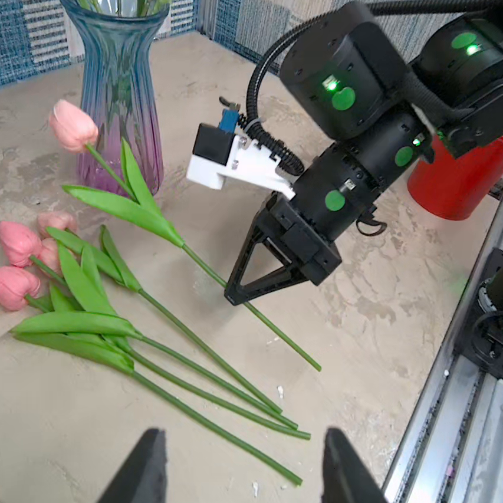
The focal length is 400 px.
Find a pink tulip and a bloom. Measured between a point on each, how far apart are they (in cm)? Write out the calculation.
Pink tulip: at (20, 241), depth ≈ 37.0 cm
Bloom: at (12, 283), depth ≈ 36.2 cm
Gap in the image plane ≈ 3.6 cm
Depth gap = 37.0 − 36.2 = 0.8 cm
Distance = √(gap in the image plane² + depth gap²) = √(3.6² + 0.8²) = 3.7 cm
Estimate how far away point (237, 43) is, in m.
0.96
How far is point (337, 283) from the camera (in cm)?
47.9
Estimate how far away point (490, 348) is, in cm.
44.3
